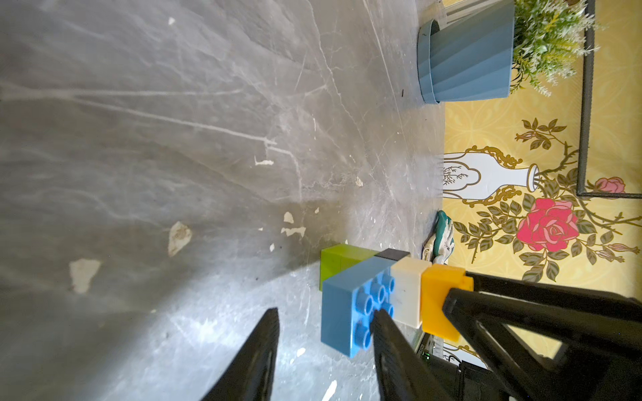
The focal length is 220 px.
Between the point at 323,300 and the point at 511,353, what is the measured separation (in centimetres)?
9.5

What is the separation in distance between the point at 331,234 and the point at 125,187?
139mm

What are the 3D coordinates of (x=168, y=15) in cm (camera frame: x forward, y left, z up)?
(9.2, 6.4, 6.9)

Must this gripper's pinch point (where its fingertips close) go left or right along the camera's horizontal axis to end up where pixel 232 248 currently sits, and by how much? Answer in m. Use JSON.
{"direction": "left", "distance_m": 0.048}

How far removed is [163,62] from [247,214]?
0.239ft

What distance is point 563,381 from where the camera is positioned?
101mm

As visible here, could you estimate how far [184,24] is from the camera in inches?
3.81

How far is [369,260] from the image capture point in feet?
0.48

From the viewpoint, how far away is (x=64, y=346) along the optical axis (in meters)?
0.07

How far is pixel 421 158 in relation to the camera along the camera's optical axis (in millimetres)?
423

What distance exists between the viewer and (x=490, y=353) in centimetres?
11.3

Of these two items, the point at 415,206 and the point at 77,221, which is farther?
the point at 415,206

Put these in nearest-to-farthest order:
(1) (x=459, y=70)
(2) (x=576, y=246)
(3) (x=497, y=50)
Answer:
1. (3) (x=497, y=50)
2. (1) (x=459, y=70)
3. (2) (x=576, y=246)

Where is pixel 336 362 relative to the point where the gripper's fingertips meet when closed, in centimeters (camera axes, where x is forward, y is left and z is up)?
(11.0, -1.2, -9.4)

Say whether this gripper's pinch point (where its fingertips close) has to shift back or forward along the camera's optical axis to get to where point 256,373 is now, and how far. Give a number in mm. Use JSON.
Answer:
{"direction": "back", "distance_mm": 28}

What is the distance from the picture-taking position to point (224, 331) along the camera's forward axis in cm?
11.6

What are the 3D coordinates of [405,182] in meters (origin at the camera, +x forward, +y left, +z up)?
(0.352, -0.129, 0.017)

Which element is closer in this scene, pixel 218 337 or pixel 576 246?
pixel 218 337

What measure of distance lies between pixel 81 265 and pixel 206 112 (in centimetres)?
7.1

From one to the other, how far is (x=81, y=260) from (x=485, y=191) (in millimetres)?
770

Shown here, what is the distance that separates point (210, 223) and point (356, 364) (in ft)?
0.72

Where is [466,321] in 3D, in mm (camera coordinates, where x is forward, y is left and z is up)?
(117, -75, -62)

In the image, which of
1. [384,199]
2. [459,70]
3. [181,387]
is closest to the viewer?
[181,387]

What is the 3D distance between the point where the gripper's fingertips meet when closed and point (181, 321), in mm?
64

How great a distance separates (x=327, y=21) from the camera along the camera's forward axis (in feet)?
0.59

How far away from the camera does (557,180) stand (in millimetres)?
544

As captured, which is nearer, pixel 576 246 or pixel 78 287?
pixel 78 287
